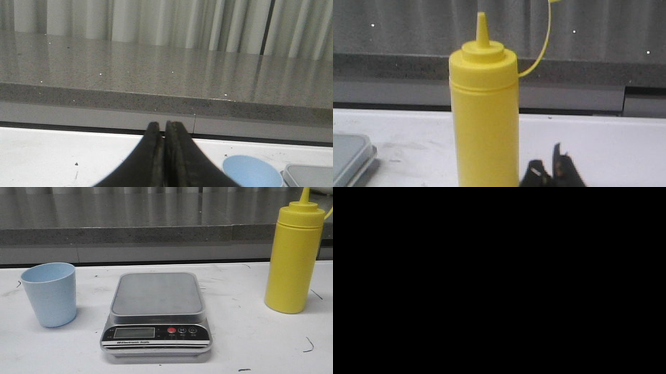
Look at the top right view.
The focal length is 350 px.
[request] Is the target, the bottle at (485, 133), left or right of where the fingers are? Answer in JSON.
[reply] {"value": "left"}
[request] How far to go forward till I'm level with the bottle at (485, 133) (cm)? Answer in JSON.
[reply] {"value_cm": 18.3}
